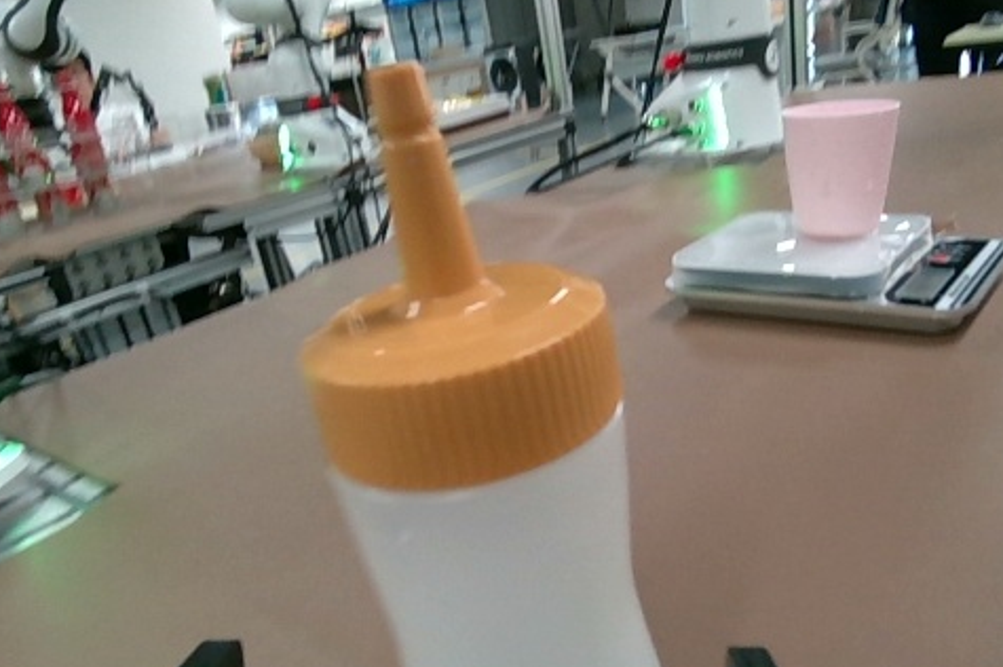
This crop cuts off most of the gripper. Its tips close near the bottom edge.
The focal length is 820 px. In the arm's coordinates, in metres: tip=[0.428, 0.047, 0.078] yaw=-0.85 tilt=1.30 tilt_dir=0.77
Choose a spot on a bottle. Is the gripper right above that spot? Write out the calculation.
Bottle: at (499, 575)
Spot straight below the gripper: (492, 661)
Offset right in the image ≈ 0.006 m
Offset up in the image ≈ -0.004 m
Image right, in the arm's axes = (cos(yaw), sin(yaw)) = (cos(-0.85), sin(-0.85)) = (0.660, -0.751)
Image up, in the arm's axes = (-sin(yaw), cos(yaw)) = (0.751, 0.660)
Move = offset right × image right + offset up × image up = 0.006 × (0.660, -0.751) + (-0.004) × (0.751, 0.660) = (0.001, -0.007) m
Goal = tip + move = (0.428, 0.047) + (0.001, -0.007) = (0.429, 0.040) m
Distance to move = √(0.001² + (-0.007)²) = 0.007 m
Lined up (within 0.02 m)? 0.007 < 0.02, so yes
